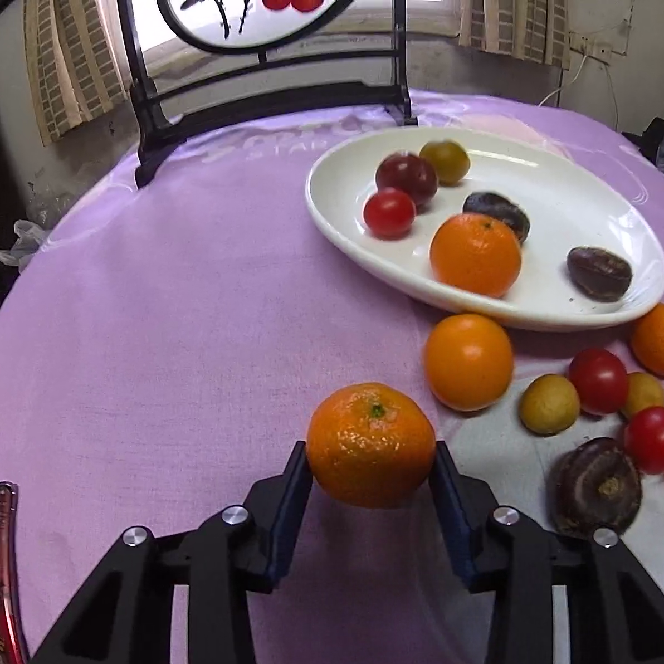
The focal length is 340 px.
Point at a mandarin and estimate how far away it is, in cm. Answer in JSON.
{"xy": [371, 444], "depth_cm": 10.0}
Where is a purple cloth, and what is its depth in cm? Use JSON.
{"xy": [151, 333], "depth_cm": 17.2}
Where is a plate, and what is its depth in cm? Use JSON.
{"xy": [647, 261], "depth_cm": 17.0}
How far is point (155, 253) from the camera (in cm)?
21.6
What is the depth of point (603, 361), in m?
0.12
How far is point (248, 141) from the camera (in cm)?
33.7
